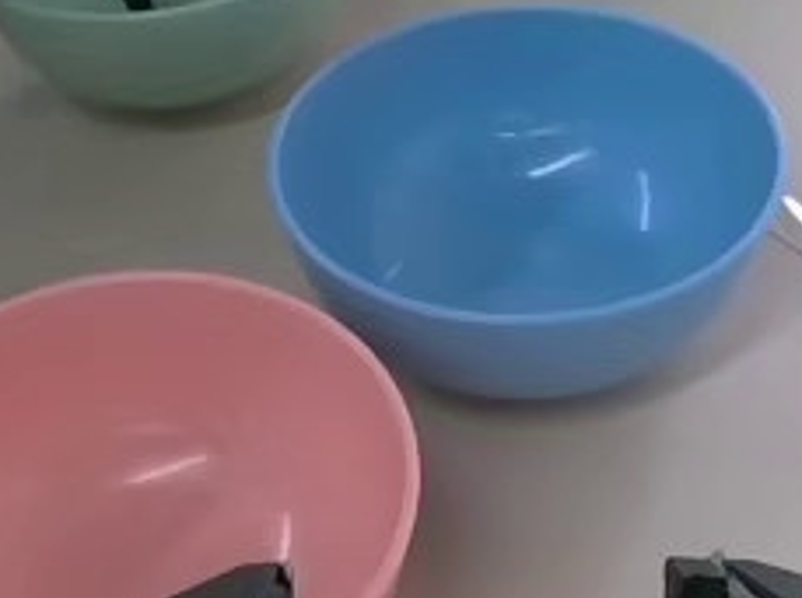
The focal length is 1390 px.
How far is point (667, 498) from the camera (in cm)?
34.6
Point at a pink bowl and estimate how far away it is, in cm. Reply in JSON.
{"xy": [113, 438], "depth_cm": 33.5}
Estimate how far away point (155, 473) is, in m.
0.337
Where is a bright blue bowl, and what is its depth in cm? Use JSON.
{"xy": [527, 194], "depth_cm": 40.1}
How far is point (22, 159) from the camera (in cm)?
45.3
